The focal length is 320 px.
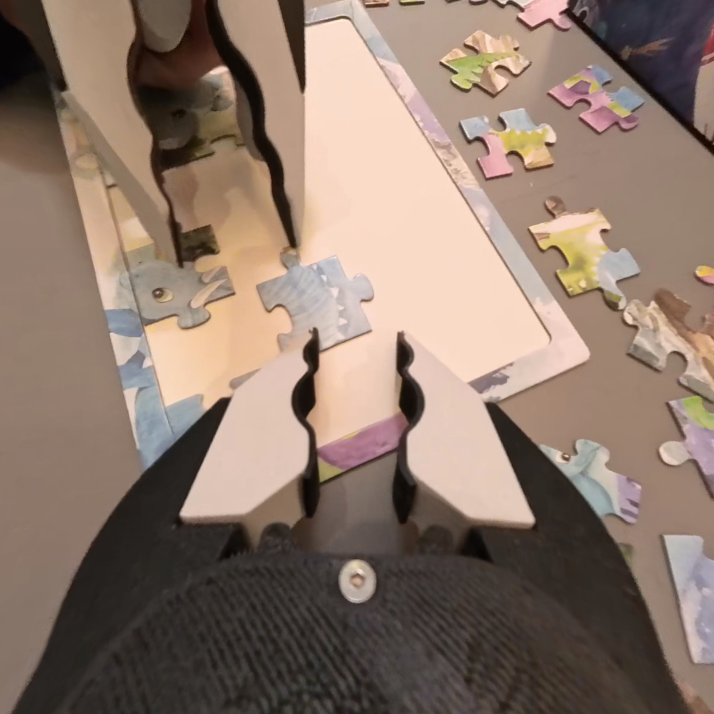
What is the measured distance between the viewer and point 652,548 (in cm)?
13.4

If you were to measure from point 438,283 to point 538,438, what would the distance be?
91 millimetres

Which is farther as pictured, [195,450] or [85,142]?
[85,142]

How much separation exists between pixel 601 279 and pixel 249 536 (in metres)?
0.20

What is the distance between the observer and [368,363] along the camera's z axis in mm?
156

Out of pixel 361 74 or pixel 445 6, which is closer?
pixel 361 74

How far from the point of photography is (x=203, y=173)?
0.19 metres

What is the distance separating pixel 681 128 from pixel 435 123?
162 millimetres

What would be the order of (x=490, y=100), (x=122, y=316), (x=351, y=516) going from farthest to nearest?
1. (x=490, y=100)
2. (x=122, y=316)
3. (x=351, y=516)

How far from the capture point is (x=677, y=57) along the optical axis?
0.20m

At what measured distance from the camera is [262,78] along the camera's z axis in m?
0.13

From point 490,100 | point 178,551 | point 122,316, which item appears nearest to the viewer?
point 178,551

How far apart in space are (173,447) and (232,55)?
0.15m

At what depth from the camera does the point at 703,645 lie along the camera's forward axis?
4.84 inches

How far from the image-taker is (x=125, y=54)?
0.11 m

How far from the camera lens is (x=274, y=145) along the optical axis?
14.4 centimetres

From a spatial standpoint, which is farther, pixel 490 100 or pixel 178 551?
pixel 490 100

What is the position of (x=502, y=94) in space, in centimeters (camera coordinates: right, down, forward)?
(9.8, -17.6, 21.5)

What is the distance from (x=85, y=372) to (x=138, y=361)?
0.02 metres

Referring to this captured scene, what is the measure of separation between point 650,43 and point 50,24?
323 mm

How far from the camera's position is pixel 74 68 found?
0.11 m

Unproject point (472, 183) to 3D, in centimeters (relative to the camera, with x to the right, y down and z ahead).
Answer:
(7.0, -10.4, 19.1)

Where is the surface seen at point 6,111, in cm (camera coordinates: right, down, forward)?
(-21.5, -15.0, 19.9)
